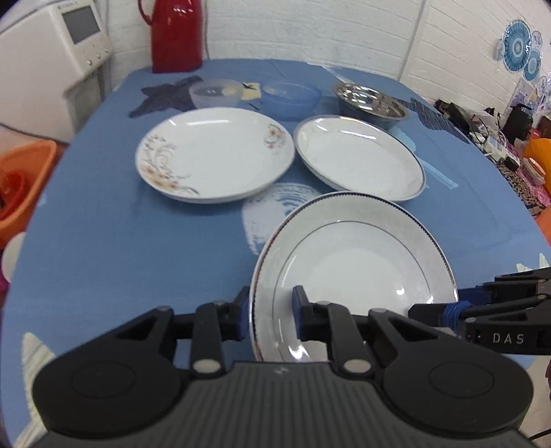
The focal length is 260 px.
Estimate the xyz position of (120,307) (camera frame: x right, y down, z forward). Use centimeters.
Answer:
(-13.7, 6.5, 17.5)

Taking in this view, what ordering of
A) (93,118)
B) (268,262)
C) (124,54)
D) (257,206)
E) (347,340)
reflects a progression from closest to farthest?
(347,340) < (268,262) < (257,206) < (93,118) < (124,54)

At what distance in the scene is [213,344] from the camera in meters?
0.07

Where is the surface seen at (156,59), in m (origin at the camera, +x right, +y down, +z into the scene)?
(-0.319, -0.421, 0.476)

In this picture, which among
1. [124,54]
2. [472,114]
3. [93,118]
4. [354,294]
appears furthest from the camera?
[472,114]

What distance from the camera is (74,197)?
234 millimetres

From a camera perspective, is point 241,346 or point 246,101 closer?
point 241,346

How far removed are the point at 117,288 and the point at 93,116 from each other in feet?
1.28

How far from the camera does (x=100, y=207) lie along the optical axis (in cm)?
23.2

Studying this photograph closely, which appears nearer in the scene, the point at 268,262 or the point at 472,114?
the point at 268,262

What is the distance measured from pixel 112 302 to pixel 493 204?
566 millimetres

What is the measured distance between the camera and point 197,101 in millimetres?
343

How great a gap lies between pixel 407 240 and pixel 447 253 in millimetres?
108

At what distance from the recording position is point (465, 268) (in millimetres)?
252

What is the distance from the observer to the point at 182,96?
0.41 meters

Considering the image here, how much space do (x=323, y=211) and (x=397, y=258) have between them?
0.08 metres

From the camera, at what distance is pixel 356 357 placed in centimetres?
6.3

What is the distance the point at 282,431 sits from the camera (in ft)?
0.13

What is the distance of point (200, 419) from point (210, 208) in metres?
0.23

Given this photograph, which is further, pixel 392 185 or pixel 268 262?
pixel 392 185

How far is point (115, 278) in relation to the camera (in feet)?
0.62

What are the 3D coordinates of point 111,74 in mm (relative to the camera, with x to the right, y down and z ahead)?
(-515, -460, 526)

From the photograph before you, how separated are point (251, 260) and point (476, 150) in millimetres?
616
